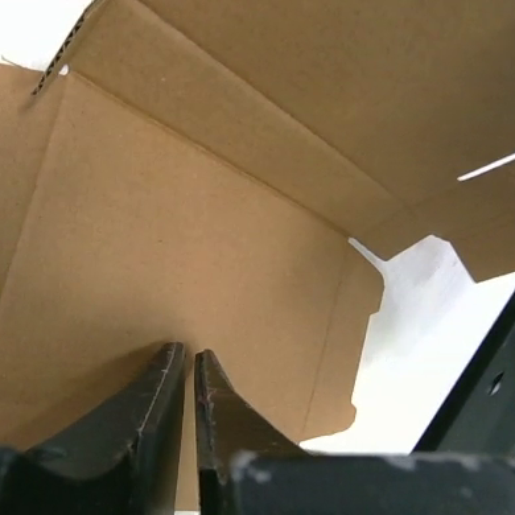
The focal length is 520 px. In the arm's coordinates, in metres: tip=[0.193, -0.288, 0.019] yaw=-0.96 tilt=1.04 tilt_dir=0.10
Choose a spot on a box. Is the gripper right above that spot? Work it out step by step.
Box: pixel (176, 188)
Spot straight below the gripper: (174, 356)
Gap right in the image ≈ -0.001 m
Gap up in the image ≈ 0.049 m
Image right, in the arm's axes = (cos(yaw), sin(yaw)) = (cos(-0.96), sin(-0.96)) = (0.574, -0.819)
Image up, in the arm's axes = (-sin(yaw), cos(yaw)) = (0.819, 0.574)
Move = gap right × image right + gap up × image up = -0.001 × (0.574, -0.819) + 0.049 × (0.819, 0.574) = (0.040, 0.029) m
Target = tip + move = (0.193, -0.288) + (0.040, 0.029) = (0.233, -0.259) m
Length of the move = √(0.040² + 0.029²) = 0.049 m
Lined up (within 0.02 m)? 0.049 ≥ 0.02, so no
